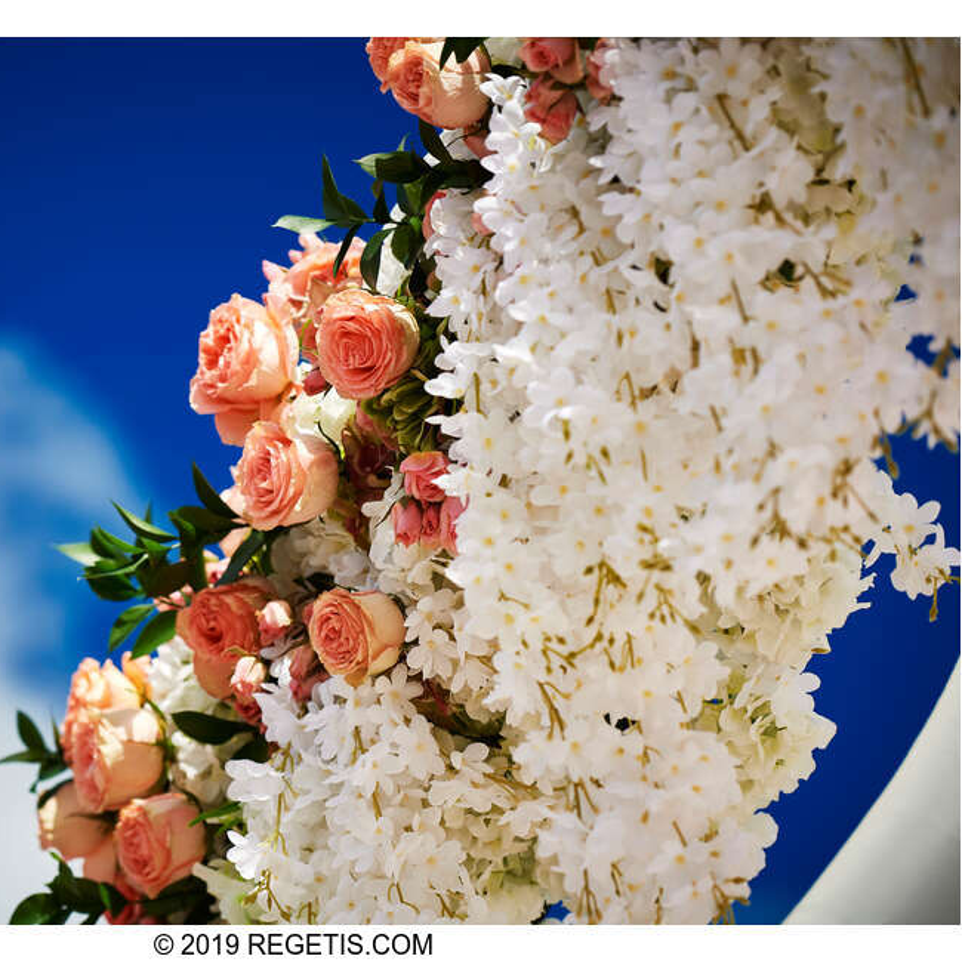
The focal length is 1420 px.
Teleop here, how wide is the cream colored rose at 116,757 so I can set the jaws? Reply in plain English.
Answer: Approximately 6.0 cm.
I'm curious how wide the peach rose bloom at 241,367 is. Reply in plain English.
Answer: Approximately 5.7 cm.
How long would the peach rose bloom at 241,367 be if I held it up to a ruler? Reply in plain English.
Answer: Approximately 8.5 cm.
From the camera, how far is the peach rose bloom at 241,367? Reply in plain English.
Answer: Roughly 81.6 cm.
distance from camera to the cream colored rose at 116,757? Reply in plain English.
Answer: About 88.7 cm from the camera.
